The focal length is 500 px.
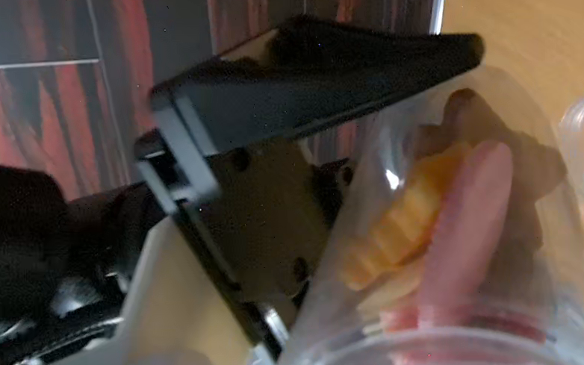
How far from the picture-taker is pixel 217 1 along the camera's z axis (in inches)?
24.81

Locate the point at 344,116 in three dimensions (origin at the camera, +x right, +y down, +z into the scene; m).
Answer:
(0.015, -0.017, 0.140)

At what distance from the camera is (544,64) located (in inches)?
17.73

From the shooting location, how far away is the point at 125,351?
0.127 m

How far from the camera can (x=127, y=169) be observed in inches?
27.93

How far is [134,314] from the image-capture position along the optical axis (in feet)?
0.451

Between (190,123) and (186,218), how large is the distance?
0.035 meters

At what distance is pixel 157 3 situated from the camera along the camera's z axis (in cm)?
61.6

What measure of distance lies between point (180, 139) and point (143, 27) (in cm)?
51.4

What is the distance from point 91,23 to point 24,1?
5.5 cm

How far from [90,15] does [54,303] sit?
0.458m

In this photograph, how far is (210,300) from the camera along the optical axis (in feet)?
0.540

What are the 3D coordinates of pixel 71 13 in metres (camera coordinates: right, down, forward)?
(-0.210, -0.162, 0.603)

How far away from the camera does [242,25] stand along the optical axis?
652mm

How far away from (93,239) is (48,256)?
0.014 meters

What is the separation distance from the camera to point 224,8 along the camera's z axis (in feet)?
2.086

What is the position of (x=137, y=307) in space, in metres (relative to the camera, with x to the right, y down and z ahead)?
(-0.035, 0.028, 0.139)

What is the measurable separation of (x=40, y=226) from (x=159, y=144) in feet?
0.203
